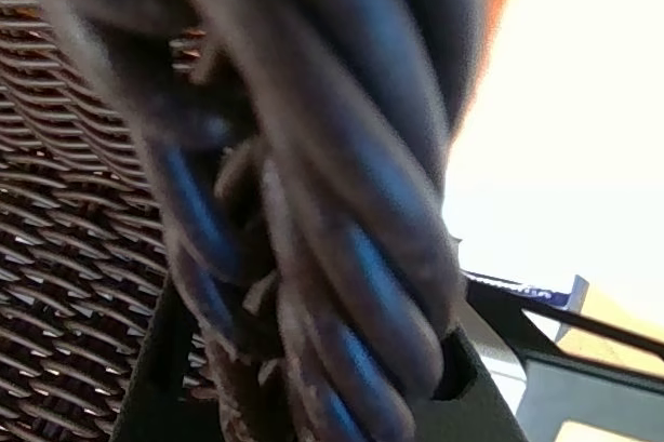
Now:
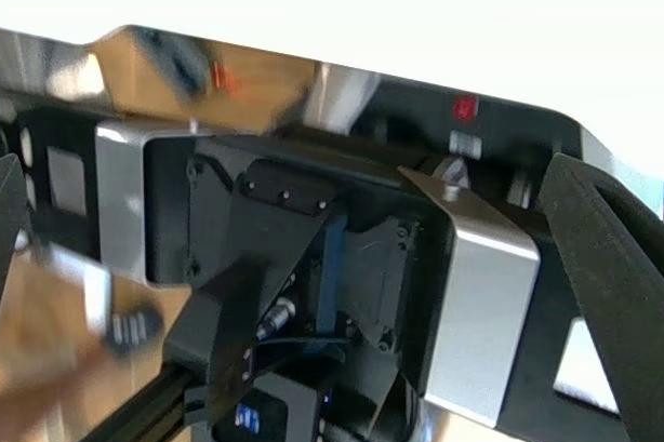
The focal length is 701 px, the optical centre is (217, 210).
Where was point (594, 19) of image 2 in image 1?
[608, 105]
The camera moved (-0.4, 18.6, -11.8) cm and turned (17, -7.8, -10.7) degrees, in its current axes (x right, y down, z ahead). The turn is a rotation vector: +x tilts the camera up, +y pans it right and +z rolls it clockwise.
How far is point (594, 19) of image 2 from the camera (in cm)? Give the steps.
Same point in image 1: (608, 105)
Lens distortion: small
Corrected for the turn = (608, 105) rotated by (-17, 7.8, 10.7) degrees = (746, 407)
Disparity in y = 407 - 19 = 388 px
Pixels from centre = 407 - 210 = 197 px
Depth = (focal length * move down - pixels from centre * move ahead) / disparity = (701 * 18.6 - 197 * (-11.8)) / 388 = (13038.6 - (-2324.6)) / 388 = 15363.2 / 388 = 39.6 cm
